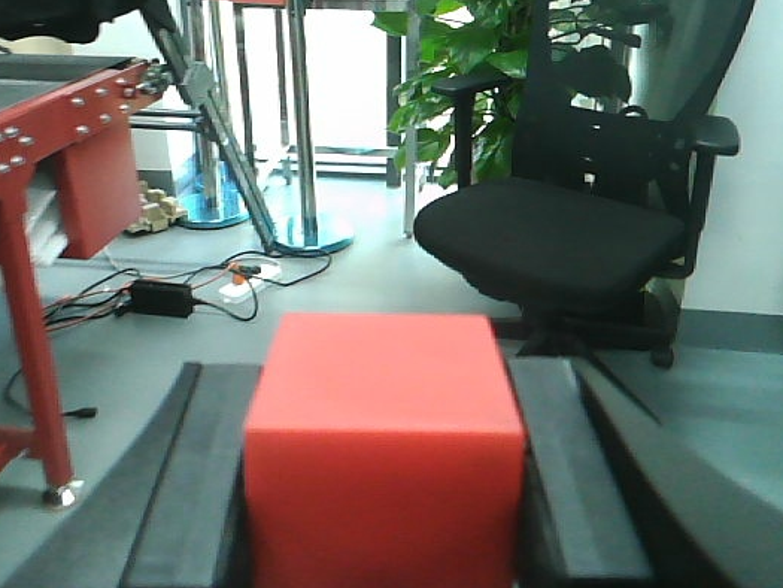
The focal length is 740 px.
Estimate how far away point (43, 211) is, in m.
1.410
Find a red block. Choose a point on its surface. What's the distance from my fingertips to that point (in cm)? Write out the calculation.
Where the fingertips would meet: pixel (375, 391), depth ~ 12.0 cm
Red block: pixel (385, 427), depth ~ 8.3 cm
Ahead = object depth - fingertip depth = 8.3 - 12.0 = -3.7 cm
Right of the fingertips ~ 0.1 cm
Down from the fingertips ~ -0.5 cm
Total distance = sqrt(ahead**2 + right**2 + down**2) = sqrt((-3.7)**2 + 0.1**2 + (-0.5)**2) = 3.7 cm
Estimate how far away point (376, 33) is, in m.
3.045
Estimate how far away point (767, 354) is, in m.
1.905
